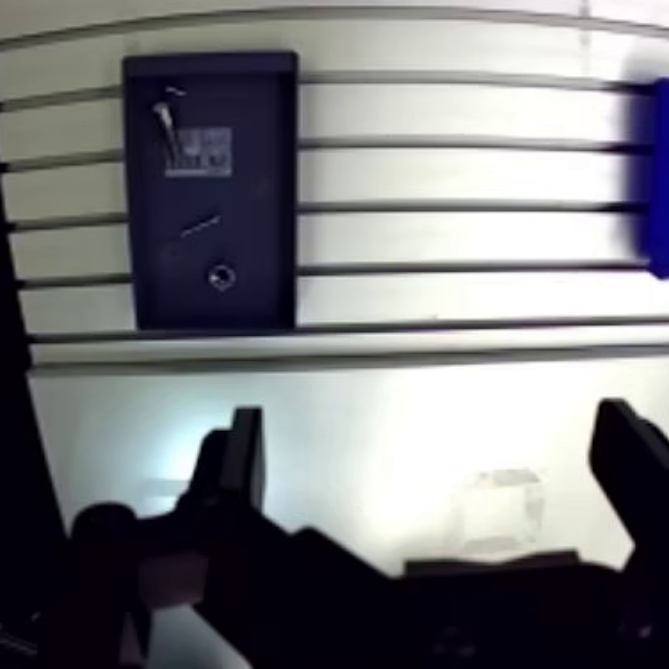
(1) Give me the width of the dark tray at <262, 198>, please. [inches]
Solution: Approximately 5.0 in
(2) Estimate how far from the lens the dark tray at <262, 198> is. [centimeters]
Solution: Approximately 50.6 cm
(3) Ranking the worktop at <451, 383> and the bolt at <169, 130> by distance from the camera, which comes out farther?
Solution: The worktop
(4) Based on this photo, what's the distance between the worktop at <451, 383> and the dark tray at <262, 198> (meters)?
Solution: Approximately 0.216 m
